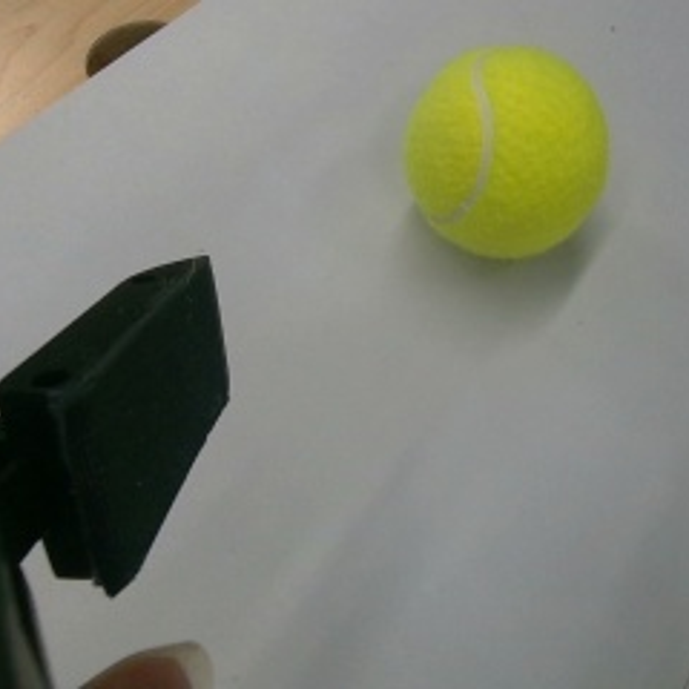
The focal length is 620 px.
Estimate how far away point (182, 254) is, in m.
0.221
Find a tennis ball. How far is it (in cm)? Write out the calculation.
Position in the image: (506, 124)
Edge pixels: (506, 47), (506, 256)
Apparent size = 256 - 47 = 209 px
Real size ≈ 6.2 cm
Depth = focal length · real size / apparent size = 620 · 6.2 / 209 = 18.4 cm
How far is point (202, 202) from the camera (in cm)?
23.1
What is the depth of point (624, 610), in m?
0.179
